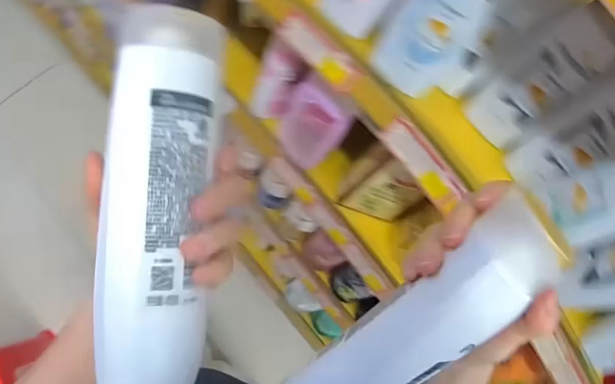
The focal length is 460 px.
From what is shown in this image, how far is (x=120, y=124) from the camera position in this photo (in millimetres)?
210

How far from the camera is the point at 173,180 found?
0.217 metres

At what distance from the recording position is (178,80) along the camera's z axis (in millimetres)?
223

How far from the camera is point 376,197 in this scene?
2.012 feet

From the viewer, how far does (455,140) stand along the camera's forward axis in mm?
440

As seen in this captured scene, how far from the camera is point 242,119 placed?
70.8 centimetres

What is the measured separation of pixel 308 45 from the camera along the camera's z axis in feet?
1.500

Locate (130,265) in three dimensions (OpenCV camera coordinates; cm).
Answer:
(-8.6, 3.5, 20.8)

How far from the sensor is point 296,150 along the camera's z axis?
0.659 metres

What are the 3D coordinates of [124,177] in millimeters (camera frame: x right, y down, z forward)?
(-88, -8, 208)

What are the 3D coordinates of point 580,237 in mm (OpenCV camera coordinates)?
(241, 30, 346)

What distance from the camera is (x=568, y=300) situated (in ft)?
1.271
